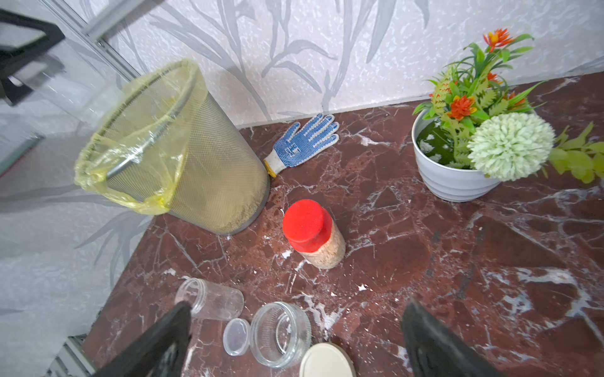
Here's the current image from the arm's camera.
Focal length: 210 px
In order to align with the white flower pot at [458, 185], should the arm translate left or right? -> right
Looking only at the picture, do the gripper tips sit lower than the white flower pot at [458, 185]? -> yes
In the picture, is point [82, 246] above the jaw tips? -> yes
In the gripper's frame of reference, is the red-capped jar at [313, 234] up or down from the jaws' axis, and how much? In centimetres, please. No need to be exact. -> 9 cm down
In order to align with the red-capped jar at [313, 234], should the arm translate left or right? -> right
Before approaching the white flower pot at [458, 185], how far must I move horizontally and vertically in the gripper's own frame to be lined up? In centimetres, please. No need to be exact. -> 22 cm right, then 4 cm down
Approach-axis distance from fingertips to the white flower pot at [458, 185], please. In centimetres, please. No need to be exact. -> roughly 20 cm
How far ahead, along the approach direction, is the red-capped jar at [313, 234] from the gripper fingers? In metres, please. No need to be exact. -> roughly 0.17 m
